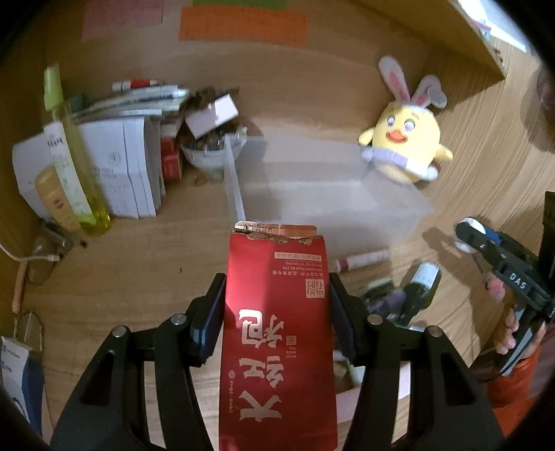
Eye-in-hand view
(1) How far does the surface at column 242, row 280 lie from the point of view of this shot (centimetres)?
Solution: 10.3 cm
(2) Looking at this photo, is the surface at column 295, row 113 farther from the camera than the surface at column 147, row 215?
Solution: yes
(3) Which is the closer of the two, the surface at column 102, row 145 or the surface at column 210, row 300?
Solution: the surface at column 210, row 300
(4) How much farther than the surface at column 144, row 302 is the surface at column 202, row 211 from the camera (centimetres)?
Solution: 9.6 cm
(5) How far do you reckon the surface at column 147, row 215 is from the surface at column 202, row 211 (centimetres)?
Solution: 7.6 cm
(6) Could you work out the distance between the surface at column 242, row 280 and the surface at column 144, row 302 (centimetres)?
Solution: 14.2 cm
